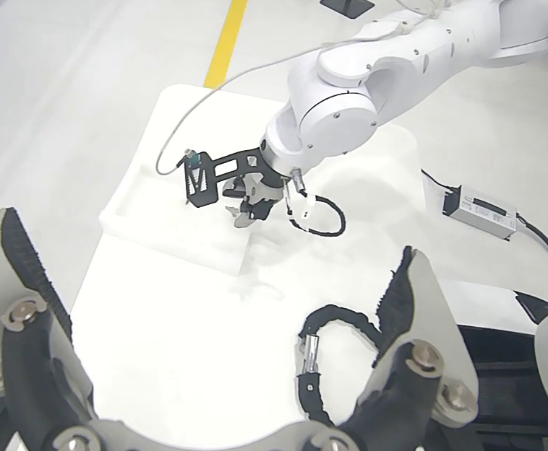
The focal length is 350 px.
**Question:** Find the depth of the grey power brick at x=481, y=208. Tell me briefly.
**Answer:** Depth: 1571 mm.

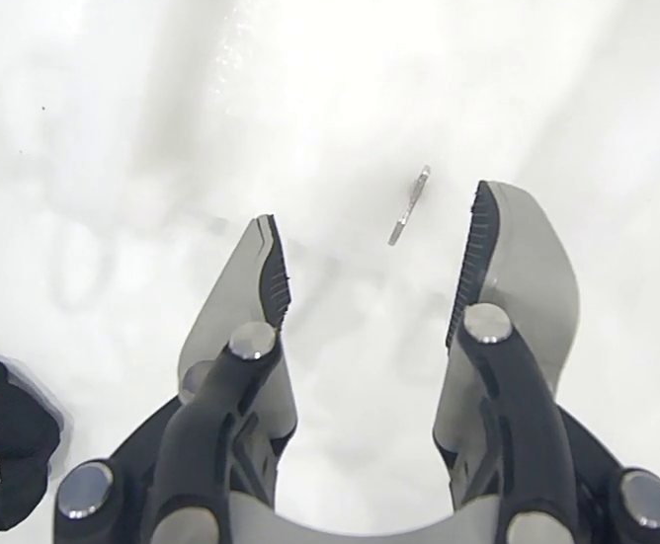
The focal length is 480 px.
**Question:** Find the depth of the spot at x=340, y=54. Tell me briefly.
**Answer:** Depth: 149 mm.

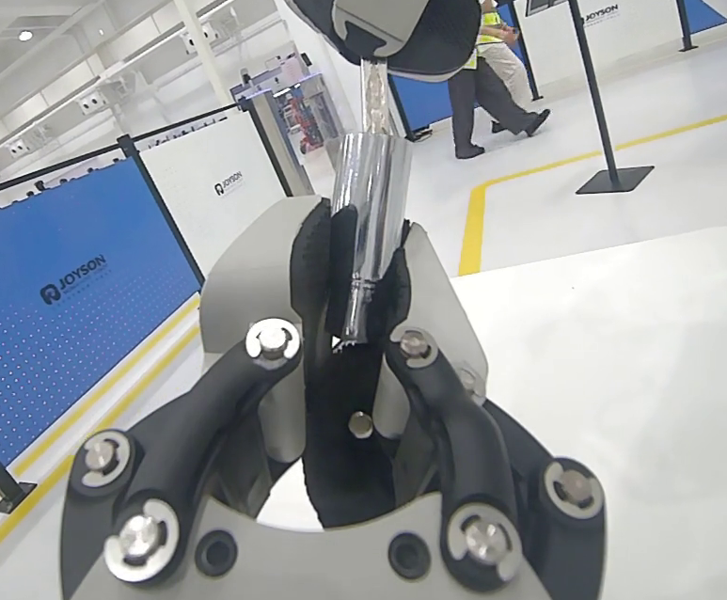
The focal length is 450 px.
**Question:** Find the depth of the lock at x=369, y=204. Tell me briefly.
**Answer:** Depth: 112 mm.

